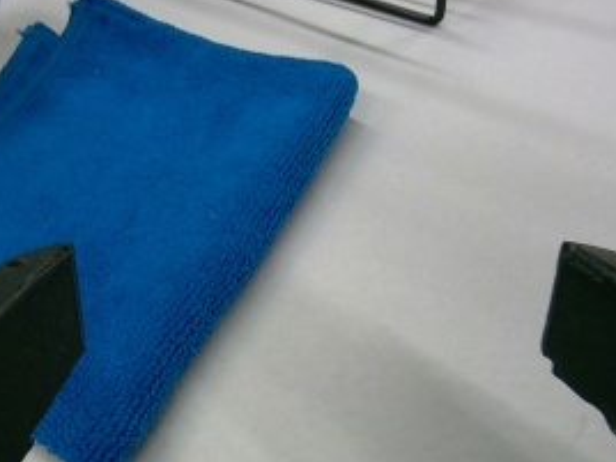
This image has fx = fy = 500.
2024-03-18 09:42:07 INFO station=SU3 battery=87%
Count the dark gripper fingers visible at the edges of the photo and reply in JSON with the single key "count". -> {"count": 2}
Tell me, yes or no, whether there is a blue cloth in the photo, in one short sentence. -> Yes, there is a blue cloth in the photo.
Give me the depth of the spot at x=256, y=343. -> 5.9 in from the camera.
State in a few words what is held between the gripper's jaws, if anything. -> Nothing
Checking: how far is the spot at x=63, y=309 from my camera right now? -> 3.2 in from the camera.
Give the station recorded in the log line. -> SU3
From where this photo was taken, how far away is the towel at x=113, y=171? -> 7.4 in or so.
